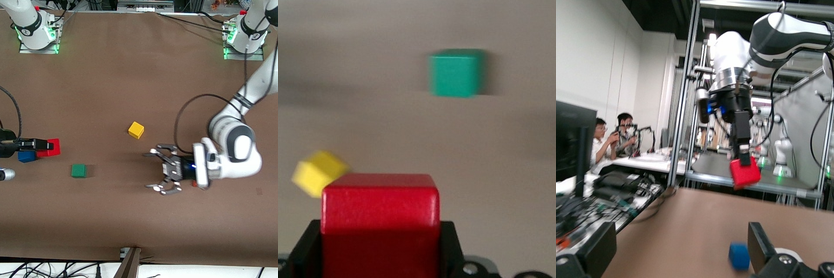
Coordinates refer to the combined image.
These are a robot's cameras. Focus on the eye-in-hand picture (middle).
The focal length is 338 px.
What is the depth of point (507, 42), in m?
0.394
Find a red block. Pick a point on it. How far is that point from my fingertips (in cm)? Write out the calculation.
Where the fingertips would meet: pixel (384, 239), depth ~ 16.4 cm
Red block: pixel (380, 233), depth ~ 13.8 cm
Forward = object depth - fingertip depth = 13.8 - 16.4 = -2.6 cm
Right of the fingertips ~ 0.0 cm
Down from the fingertips ~ -1.2 cm
Distance = sqrt(forward**2 + right**2 + down**2) = sqrt((-2.6)**2 + 0.0**2 + (-1.2)**2) = 2.9 cm
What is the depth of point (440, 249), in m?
0.135
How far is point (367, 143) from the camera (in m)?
0.525
